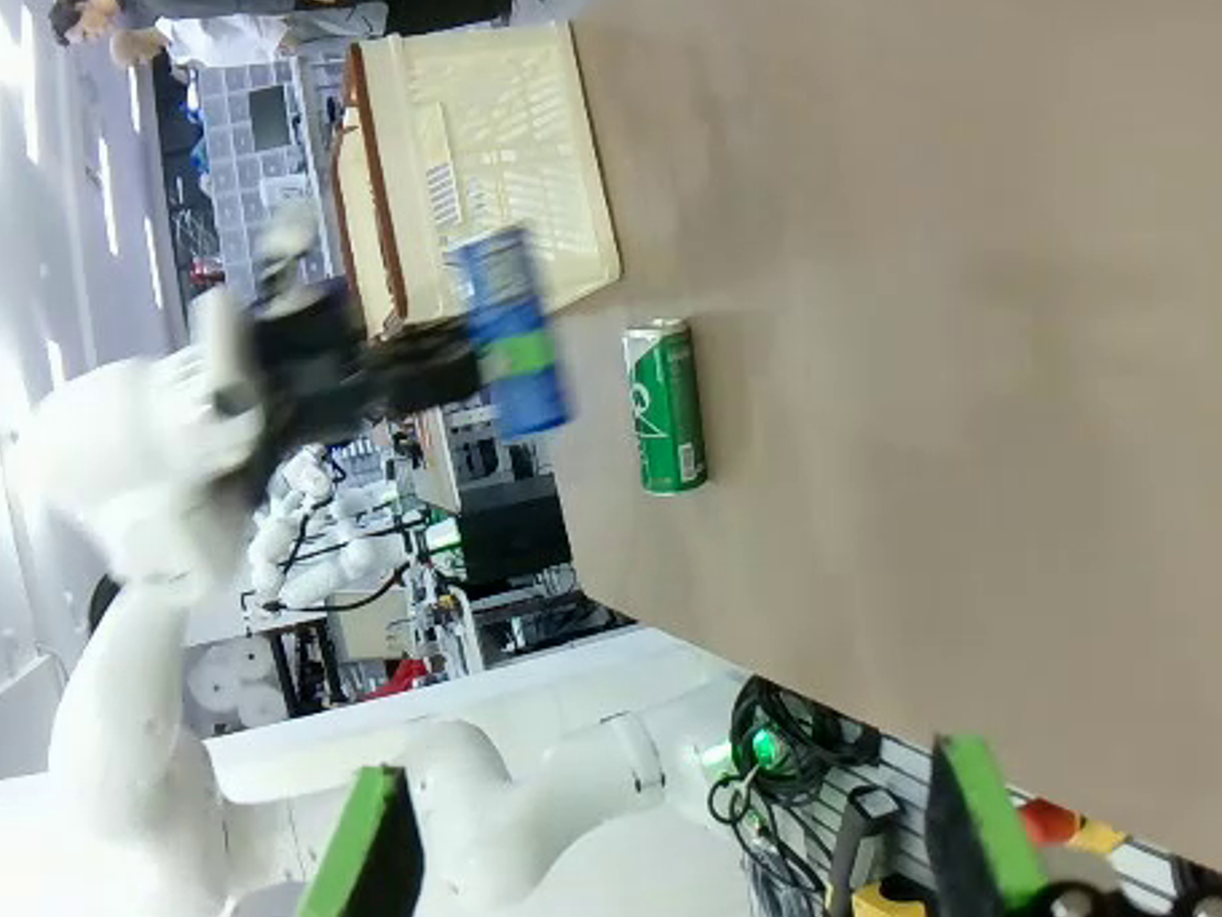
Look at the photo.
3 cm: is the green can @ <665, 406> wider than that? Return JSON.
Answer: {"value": true}
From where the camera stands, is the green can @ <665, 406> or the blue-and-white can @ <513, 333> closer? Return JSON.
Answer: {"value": "blue-and-white can"}
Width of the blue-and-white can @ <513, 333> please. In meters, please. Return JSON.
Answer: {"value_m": 0.052}
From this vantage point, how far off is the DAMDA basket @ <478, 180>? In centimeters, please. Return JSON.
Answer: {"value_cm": 79.4}
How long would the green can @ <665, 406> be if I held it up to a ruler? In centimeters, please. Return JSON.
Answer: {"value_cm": 13.6}
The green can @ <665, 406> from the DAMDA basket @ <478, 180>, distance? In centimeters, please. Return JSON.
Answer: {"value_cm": 26.0}
